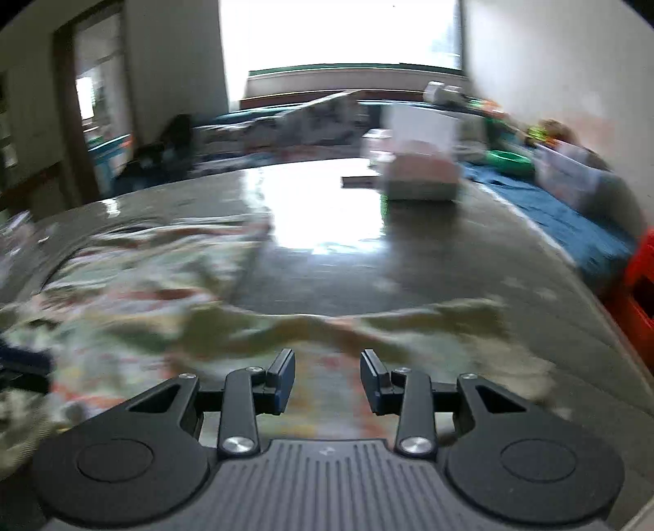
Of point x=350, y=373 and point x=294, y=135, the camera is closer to point x=350, y=373.
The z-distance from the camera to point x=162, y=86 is 1.6 m.
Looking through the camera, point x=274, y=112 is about 1.8 m away.
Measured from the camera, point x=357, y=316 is 0.2 m away.
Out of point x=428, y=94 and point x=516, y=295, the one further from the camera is point x=428, y=94.
